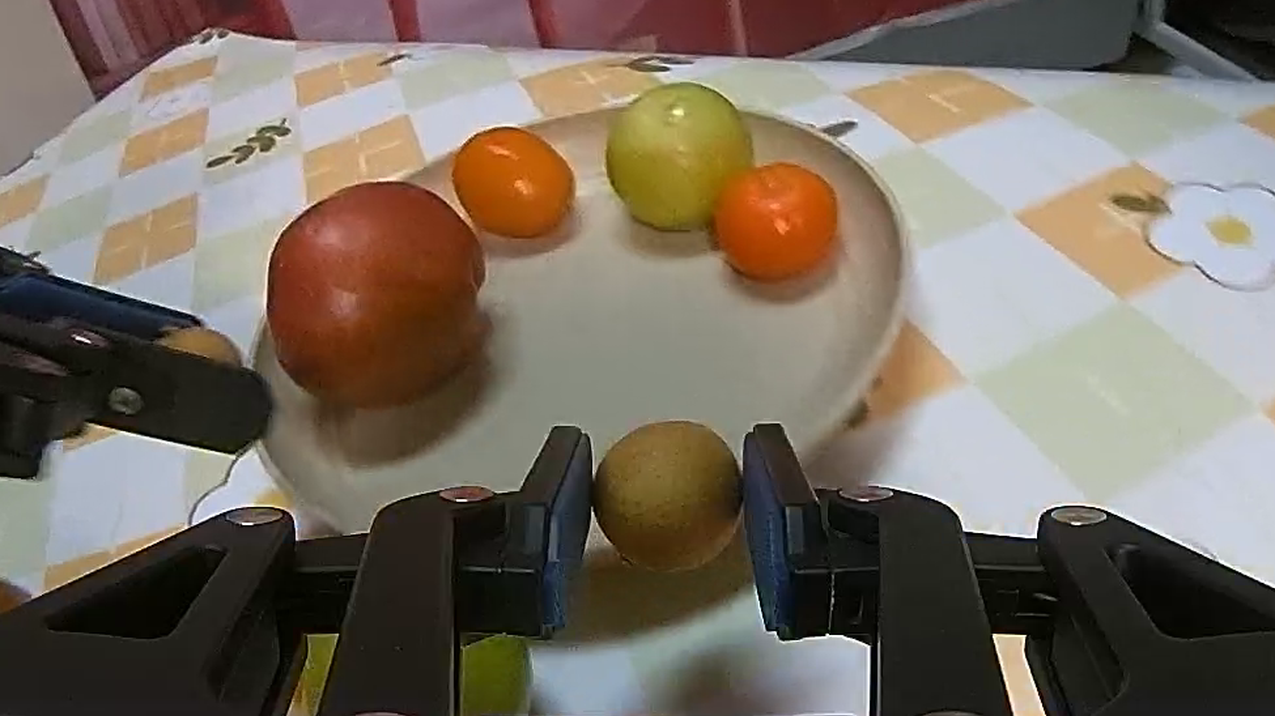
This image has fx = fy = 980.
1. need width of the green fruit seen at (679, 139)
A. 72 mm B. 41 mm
B
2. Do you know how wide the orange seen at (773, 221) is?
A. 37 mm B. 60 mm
A
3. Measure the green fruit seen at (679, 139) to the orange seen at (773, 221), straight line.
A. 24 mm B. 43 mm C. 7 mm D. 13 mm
B
